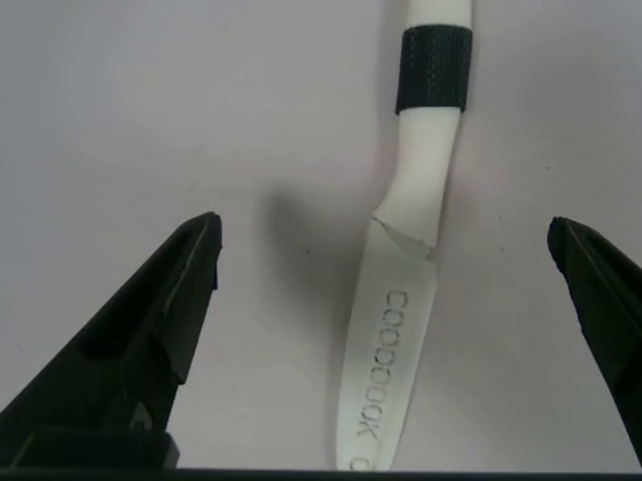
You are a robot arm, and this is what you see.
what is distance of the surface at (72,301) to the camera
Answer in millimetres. Close to 161 mm.
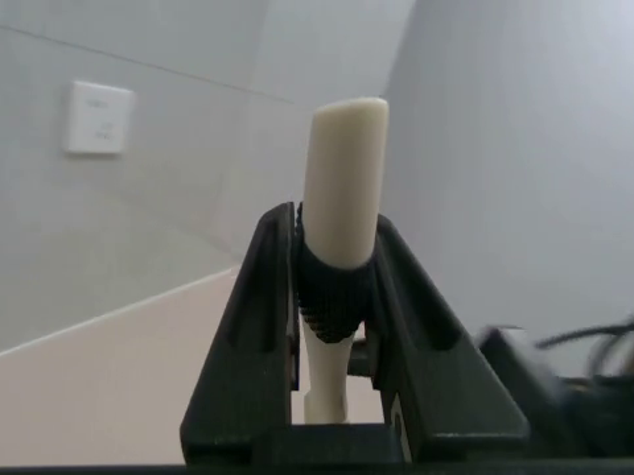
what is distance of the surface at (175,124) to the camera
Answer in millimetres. Close to 605 mm.
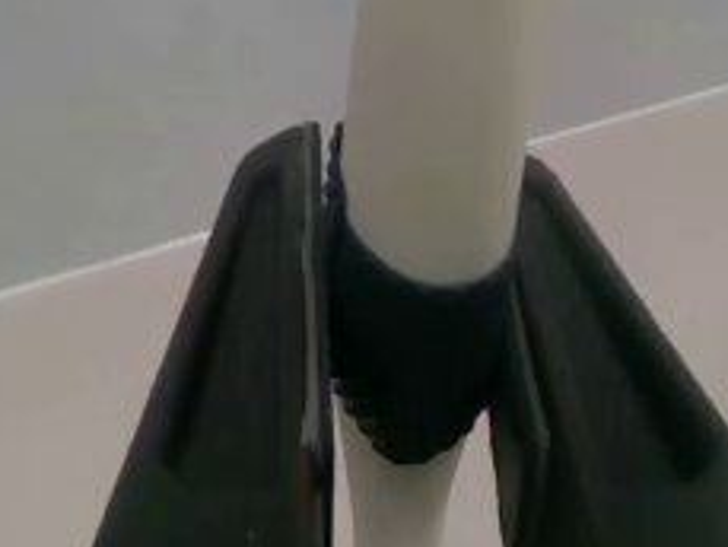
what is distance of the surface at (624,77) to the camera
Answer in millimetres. Close to 737 mm.
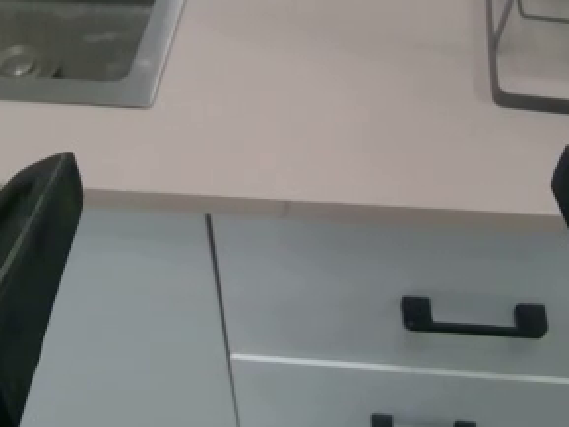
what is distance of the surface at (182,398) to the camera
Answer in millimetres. Close to 623 mm.
